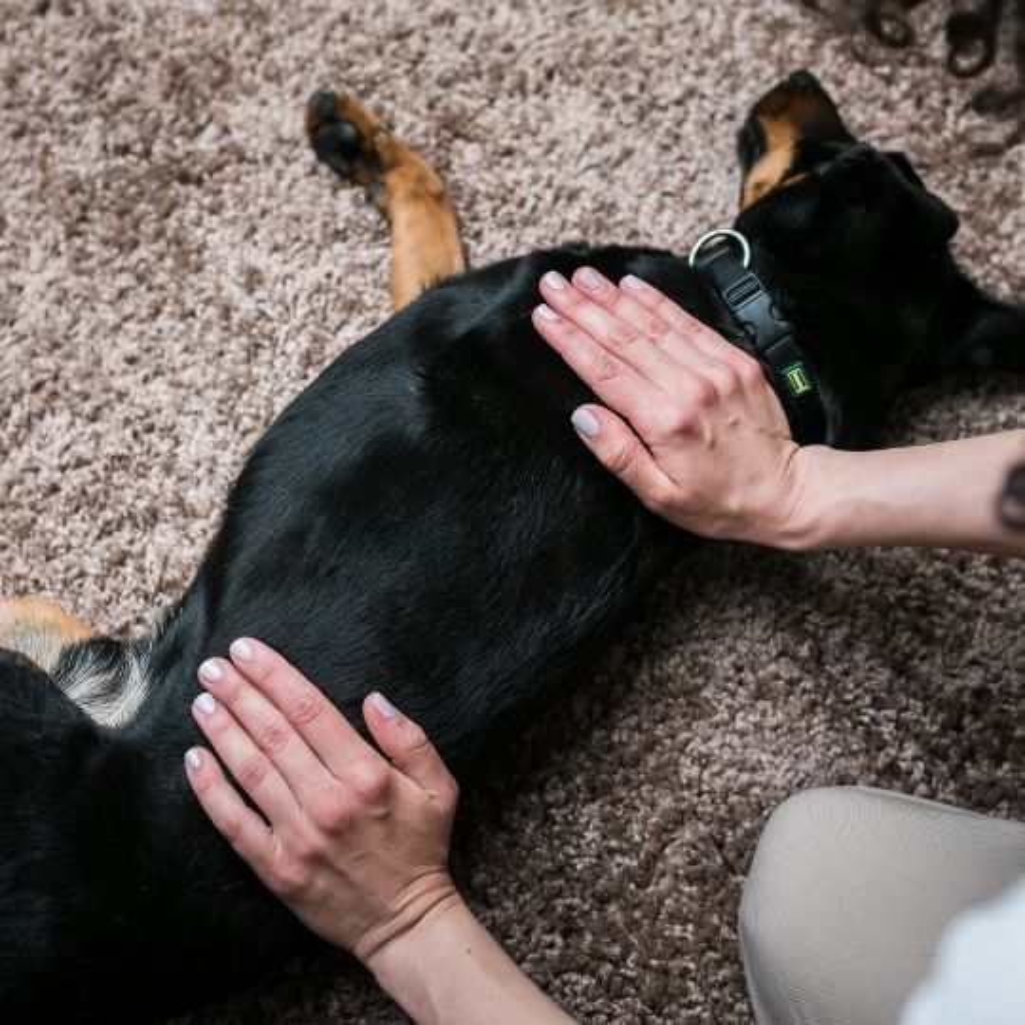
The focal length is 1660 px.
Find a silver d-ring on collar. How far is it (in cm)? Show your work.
Pixel: (722, 234)
Opposite edges: (691, 249), (746, 243)
Span in pixels = √((746 − 691)² + (249 − 243)²) = 55 px
Real span ≈ 3.0 cm
Distance from the camera = focal length × real span / span in pixels = 1660 × 3.0 / 55 = 90.5 cm
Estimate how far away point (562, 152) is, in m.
1.030
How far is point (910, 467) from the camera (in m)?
0.825
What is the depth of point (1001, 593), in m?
0.980
